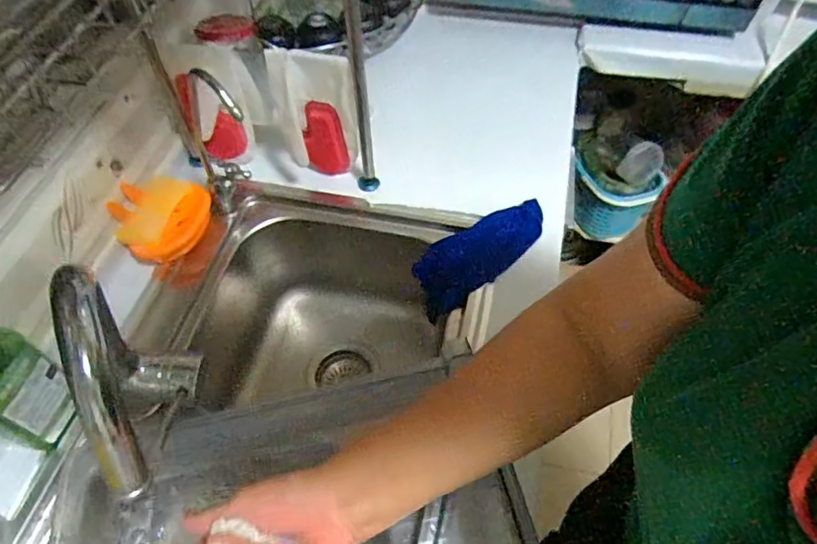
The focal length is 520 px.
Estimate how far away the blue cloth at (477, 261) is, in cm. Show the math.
Edge pixels: (421, 291), (542, 216)
Physical size ~ 18.7 cm
Apparent size = sqrt((542 - 421)**2 + (291 - 216)**2) = 142 px
Distance from the camera = focal length * physical size / apparent size = 520 * 18.7 / 142 = 68.5 cm
